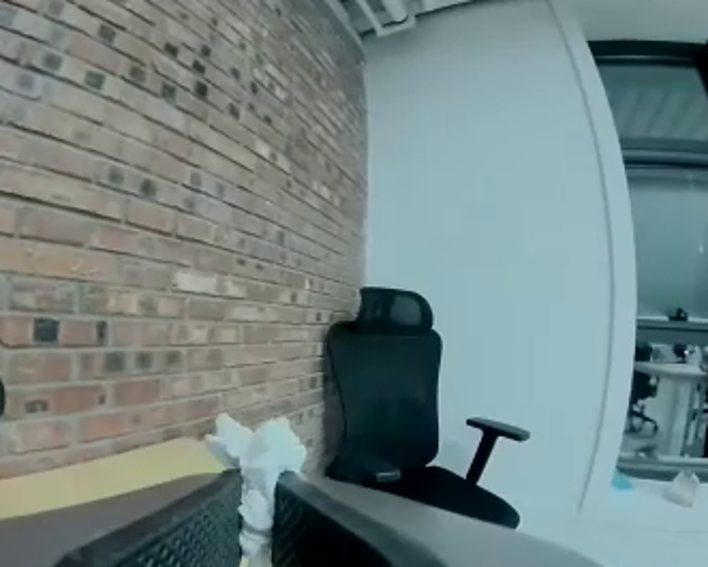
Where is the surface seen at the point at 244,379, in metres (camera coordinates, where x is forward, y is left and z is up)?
(0.793, 0.282, -0.257)

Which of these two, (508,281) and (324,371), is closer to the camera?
(324,371)

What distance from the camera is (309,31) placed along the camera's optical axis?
1149 mm

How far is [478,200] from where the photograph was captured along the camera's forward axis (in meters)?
1.413

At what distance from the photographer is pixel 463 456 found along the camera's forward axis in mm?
1281

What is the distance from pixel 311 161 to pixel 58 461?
112.4 centimetres

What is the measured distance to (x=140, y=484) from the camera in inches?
14.60

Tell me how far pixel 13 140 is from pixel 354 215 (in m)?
1.262

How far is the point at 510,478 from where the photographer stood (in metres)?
1.197

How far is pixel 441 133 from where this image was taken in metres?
1.503

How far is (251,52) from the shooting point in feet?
2.707

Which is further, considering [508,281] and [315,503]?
[508,281]

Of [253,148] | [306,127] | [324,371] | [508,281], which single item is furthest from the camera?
[508,281]

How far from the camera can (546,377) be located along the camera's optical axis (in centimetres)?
122.0

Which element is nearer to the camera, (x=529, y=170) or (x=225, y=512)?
(x=225, y=512)

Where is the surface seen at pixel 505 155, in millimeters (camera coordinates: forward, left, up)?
(1384, -673, 552)

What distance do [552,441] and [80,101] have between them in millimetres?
1754

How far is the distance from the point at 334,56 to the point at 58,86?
127.6 centimetres

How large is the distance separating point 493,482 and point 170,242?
1473 millimetres

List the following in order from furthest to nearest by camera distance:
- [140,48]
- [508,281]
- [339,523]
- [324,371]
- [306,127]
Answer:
[508,281], [324,371], [306,127], [140,48], [339,523]

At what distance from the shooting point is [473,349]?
1.342m

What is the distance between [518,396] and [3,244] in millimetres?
1594

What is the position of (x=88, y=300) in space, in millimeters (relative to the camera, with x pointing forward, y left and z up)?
(423, 441, -21)
